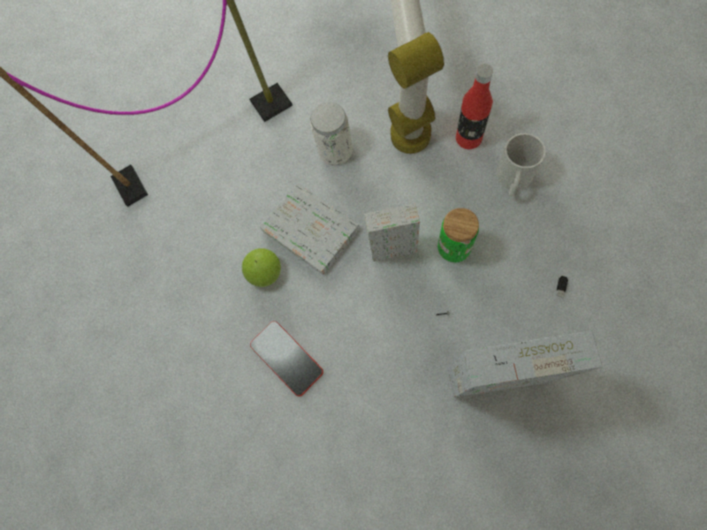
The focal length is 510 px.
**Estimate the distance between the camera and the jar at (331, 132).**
104.0cm from the camera.

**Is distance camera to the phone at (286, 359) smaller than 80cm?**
nope

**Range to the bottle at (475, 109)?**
It's 101.1cm away.

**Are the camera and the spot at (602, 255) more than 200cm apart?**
nope

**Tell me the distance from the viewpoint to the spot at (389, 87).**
121.6cm, roughly.

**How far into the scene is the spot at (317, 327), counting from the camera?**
Close to 105.8cm.

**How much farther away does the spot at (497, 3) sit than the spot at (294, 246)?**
Something like 17.5cm.

